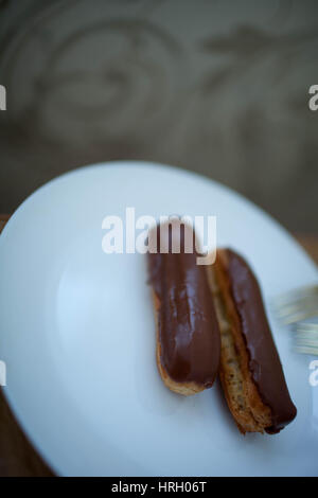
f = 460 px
- How much more remote from the camera is the spot at 68,23 than the golden brown pastry located at 247,349?
- 121 millimeters
- How much more remote from the camera is the spot at 90,223 than the spot at 109,381?
- 45 millimeters
- I'd like the distance from the camera to the chocolate glaze topping located at 259,342.
- 268 millimeters
- What distance is the spot at 0,254 from the camera at?
- 244 millimeters
- For the log: distance between the chocolate glaze topping located at 259,342 and the golden brown pastry located at 247,349?
- 8 millimeters
- Quick check: how far is the spot at 68,23 from the spot at 90,223?
- 196 millimeters
